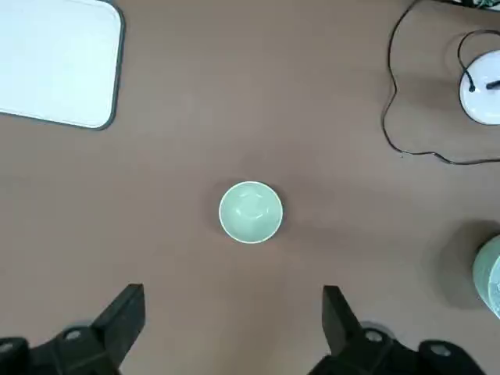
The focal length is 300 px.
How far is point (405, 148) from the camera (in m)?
0.61
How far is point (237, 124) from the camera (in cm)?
60.6
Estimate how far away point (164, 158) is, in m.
0.62
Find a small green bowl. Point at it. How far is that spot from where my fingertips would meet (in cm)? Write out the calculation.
Where the fingertips would meet: at (235, 290), depth ≈ 15.6 cm
Small green bowl: at (251, 208), depth ≈ 62.3 cm
Forward = object depth - fingertip depth = 62.3 - 15.6 = 46.7 cm
Right of the fingertips ≈ 0.8 cm
Down from the fingertips ≈ -1.6 cm
Total distance = sqrt(forward^2 + right^2 + down^2) = sqrt(46.7^2 + 0.8^2 + (-1.6)^2) = 46.7 cm
